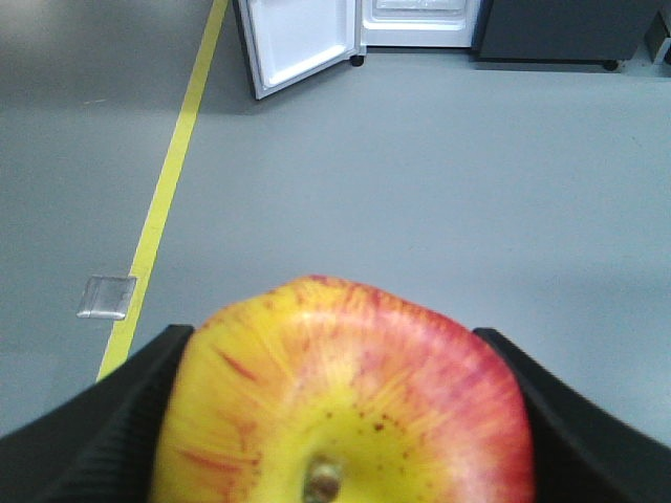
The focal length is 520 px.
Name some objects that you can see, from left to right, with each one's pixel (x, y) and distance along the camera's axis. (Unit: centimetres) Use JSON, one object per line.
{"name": "white open refrigerator", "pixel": [287, 42], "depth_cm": 150.1}
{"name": "dark gray cabinet", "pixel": [527, 29], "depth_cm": 159.5}

